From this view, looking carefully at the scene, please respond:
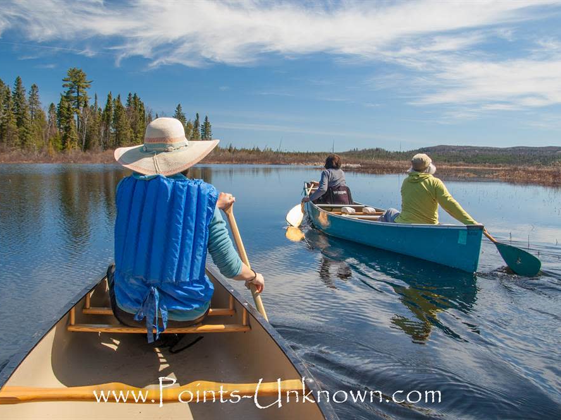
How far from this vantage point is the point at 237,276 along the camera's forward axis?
2.90 metres

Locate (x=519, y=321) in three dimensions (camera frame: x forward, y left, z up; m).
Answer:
(4.89, -2.63, -1.22)

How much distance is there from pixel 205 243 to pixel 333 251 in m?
6.23

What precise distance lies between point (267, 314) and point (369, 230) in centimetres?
386

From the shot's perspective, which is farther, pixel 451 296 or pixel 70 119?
pixel 70 119

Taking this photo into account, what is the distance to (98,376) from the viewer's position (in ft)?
9.32

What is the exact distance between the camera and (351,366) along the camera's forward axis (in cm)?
382

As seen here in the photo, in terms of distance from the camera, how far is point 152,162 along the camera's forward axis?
2.61 metres

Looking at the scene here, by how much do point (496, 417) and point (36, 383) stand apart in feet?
9.94

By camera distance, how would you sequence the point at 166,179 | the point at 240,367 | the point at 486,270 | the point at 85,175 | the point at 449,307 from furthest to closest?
the point at 85,175
the point at 486,270
the point at 449,307
the point at 240,367
the point at 166,179

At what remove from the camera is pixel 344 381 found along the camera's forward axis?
3.57 m

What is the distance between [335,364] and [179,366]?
58.3 inches

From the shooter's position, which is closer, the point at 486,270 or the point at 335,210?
the point at 486,270

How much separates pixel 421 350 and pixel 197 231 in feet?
8.92

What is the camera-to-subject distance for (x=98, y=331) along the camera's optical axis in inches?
113

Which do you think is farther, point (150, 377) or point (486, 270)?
point (486, 270)

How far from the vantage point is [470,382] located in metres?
3.59

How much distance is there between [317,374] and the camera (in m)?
3.65

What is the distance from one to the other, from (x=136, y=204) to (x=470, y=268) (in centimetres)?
560

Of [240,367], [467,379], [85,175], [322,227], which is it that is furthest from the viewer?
[85,175]

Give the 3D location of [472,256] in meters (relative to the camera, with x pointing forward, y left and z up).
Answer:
(6.52, -2.82, -0.69)

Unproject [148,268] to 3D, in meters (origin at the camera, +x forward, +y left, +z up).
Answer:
(2.54, 0.77, -0.34)

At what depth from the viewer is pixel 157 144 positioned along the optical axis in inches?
107
